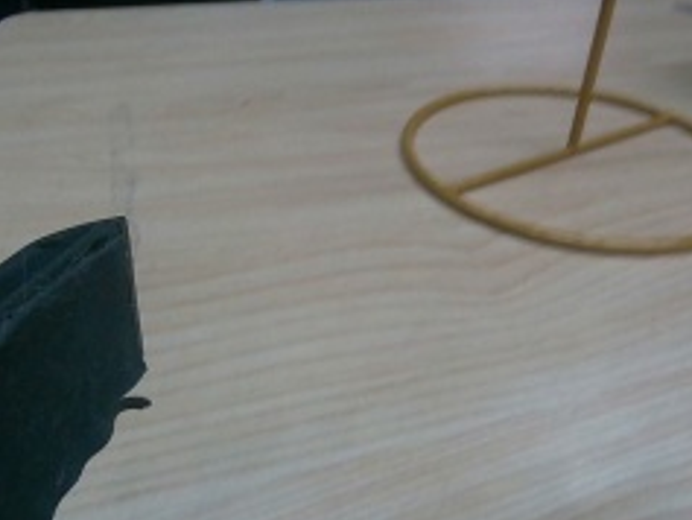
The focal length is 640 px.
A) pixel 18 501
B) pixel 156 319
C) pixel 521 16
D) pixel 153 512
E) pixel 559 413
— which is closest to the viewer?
pixel 18 501

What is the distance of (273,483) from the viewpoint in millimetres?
154

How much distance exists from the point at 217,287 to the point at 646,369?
0.137m

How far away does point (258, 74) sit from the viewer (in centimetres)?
37.7

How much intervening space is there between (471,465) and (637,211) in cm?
14.8

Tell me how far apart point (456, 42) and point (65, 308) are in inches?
16.06

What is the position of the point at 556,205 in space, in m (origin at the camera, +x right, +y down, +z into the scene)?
(0.087, -0.022, 0.255)

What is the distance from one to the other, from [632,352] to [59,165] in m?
0.242

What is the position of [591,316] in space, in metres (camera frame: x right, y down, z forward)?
(0.079, 0.018, 0.201)

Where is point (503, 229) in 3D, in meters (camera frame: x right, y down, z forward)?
(0.061, -0.012, 0.240)

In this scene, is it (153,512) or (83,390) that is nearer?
(83,390)

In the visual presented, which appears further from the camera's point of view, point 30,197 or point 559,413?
point 30,197

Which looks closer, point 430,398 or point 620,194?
point 430,398

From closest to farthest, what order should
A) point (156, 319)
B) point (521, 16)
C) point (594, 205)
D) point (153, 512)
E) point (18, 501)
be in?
point (18, 501), point (153, 512), point (156, 319), point (594, 205), point (521, 16)

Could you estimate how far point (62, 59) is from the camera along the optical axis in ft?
1.291

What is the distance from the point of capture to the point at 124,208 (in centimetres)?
25.4

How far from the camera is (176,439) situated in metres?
0.165

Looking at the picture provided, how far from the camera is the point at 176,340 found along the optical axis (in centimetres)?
19.4

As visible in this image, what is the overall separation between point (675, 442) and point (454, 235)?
0.105m

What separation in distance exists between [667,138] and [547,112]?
0.062 m

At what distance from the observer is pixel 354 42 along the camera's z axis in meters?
0.429

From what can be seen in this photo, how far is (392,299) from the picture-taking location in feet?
0.683

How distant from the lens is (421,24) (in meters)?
0.466
